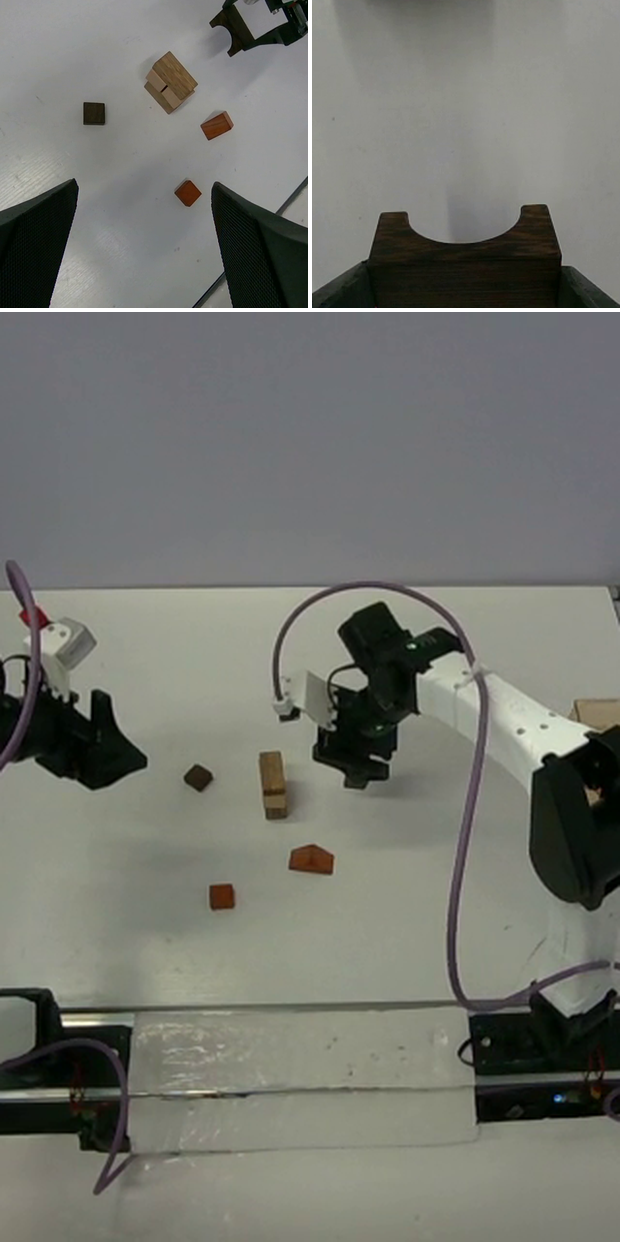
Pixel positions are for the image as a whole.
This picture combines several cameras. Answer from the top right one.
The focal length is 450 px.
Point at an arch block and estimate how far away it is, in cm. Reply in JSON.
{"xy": [465, 278], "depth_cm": 14.0}
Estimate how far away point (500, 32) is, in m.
0.20
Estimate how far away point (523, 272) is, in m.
0.14
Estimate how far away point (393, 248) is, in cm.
14.0
